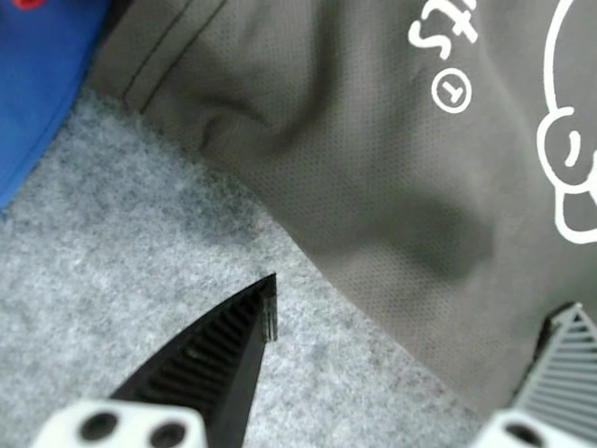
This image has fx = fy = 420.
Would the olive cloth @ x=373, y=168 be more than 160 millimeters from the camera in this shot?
no
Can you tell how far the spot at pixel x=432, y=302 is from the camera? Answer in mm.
~121 millimeters
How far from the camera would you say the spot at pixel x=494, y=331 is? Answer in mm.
~126 millimeters
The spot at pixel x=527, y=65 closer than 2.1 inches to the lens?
no
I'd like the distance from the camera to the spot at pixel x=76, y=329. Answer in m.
~0.130 meters
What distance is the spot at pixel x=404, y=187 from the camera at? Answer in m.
~0.115 meters
